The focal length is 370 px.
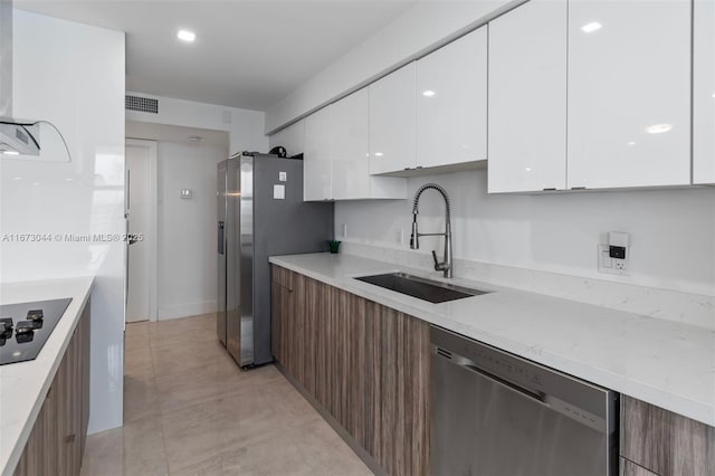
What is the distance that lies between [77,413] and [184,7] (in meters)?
2.16

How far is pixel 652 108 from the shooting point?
3.74ft

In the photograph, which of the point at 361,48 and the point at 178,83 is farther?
the point at 178,83

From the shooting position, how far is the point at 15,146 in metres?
1.42

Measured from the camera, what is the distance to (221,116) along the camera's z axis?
12.7 feet

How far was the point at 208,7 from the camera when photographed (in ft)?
6.84

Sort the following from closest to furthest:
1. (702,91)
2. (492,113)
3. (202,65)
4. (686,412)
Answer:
(686,412) < (702,91) < (492,113) < (202,65)

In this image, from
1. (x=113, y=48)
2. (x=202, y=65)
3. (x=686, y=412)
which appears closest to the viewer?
(x=686, y=412)

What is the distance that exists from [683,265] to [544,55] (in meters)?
0.93

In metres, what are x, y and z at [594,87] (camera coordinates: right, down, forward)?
(0.83, -0.52, 1.28)

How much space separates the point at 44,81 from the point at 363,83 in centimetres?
192

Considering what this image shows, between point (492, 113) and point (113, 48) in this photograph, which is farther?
point (113, 48)

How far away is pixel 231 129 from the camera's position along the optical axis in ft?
12.9

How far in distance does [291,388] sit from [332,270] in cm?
106

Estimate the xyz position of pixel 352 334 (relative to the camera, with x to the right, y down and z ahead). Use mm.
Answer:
(-27, 528, 2012)

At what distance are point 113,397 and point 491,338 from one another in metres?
2.36

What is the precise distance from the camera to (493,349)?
4.00 ft

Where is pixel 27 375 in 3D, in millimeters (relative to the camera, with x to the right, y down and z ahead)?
(-821, 343, 917)

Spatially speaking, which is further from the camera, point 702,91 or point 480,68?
point 480,68

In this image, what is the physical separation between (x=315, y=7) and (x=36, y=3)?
1.56m

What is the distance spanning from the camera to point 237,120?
397 cm

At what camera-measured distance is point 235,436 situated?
2.21m

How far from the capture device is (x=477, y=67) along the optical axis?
5.63ft
